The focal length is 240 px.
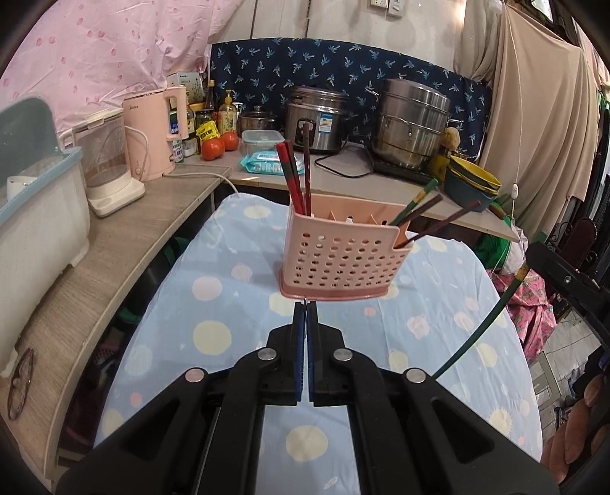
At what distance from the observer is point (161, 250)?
437 mm

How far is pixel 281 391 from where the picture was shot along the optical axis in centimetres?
6.4

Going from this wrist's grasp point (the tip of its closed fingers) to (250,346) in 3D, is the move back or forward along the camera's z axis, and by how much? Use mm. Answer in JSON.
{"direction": "forward", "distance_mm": 145}

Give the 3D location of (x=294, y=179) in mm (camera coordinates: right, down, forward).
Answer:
(-12, -70, 237)

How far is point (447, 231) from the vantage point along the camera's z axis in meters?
0.74

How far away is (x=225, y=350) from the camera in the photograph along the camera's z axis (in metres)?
0.26

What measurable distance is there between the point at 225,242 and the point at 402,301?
33.4 centimetres

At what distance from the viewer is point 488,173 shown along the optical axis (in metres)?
0.71

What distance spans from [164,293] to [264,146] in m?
0.59

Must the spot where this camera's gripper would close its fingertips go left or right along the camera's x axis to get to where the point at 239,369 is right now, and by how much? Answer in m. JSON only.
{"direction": "left", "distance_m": 0.022}

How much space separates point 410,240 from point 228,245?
30.8cm

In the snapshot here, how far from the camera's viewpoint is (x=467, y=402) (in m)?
0.22

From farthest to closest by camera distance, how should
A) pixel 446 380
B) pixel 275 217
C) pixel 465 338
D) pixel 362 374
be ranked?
pixel 275 217, pixel 465 338, pixel 446 380, pixel 362 374

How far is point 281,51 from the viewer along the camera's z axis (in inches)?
31.83

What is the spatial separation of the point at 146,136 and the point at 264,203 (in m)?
0.37

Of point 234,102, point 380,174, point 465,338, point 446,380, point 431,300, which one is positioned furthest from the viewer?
point 234,102

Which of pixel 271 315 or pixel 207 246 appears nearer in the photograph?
pixel 271 315

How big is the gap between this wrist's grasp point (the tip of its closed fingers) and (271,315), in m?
0.20

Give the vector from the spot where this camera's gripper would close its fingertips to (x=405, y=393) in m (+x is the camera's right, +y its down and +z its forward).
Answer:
(0.031, 0.011, -0.073)

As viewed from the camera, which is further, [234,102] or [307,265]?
[234,102]

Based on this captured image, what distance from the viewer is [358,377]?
0.07 meters

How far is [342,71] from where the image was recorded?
846mm

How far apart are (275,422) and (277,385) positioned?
0.21 meters

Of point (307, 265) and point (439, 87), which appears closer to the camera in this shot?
point (307, 265)

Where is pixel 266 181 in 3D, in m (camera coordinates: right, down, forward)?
(-0.107, -0.179, 0.622)

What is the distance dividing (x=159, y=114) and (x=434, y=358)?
30.46 inches

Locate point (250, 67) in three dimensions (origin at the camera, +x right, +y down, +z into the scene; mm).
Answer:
(-269, -876, 874)
